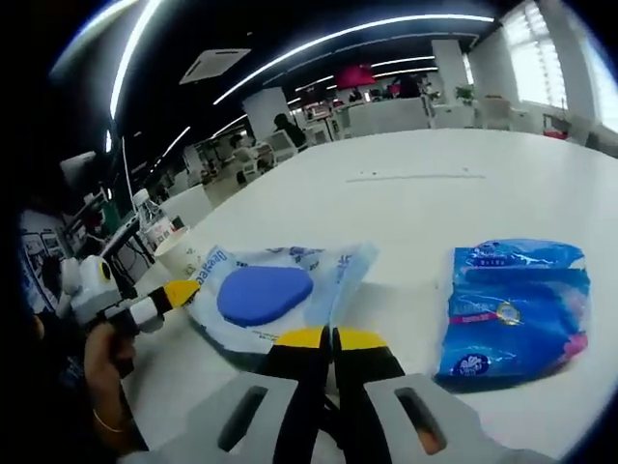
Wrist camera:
Along the camera's viewing axis, the spot at pixel x=391, y=337 is 14.0 centimeters out.
The depth of the spot at pixel x=266, y=309 is 15.4 centimeters.
Comparing how far the spot at pixel x=179, y=339 and the spot at pixel x=372, y=112 are from the camera, the nearer is the spot at pixel x=179, y=339.
Between the spot at pixel x=379, y=124 and the spot at pixel x=354, y=161, the object deeper in the scene is the spot at pixel x=379, y=124.
The spot at pixel x=407, y=341 lies at roughly 13.2 centimeters from the camera.
